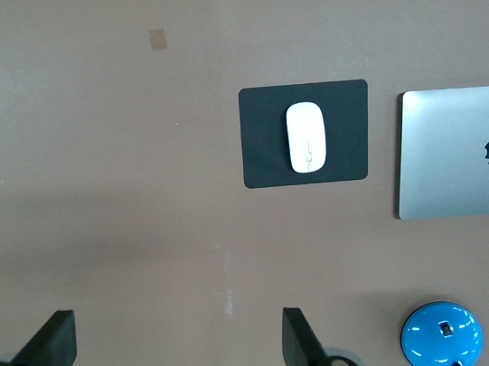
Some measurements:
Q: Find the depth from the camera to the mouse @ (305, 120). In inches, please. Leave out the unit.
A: 21.6
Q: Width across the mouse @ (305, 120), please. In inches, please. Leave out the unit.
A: 2.2
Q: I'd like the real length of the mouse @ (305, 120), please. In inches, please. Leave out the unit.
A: 4.4
